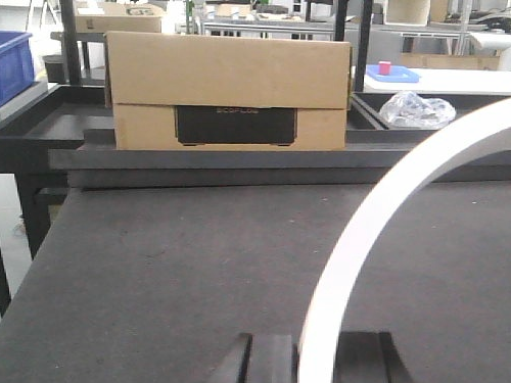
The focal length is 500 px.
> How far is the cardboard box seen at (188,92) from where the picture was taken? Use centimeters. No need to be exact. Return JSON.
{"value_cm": 99}
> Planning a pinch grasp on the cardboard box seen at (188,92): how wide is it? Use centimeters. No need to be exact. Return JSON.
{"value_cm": 22}
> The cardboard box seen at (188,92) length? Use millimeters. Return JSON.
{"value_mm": 462}
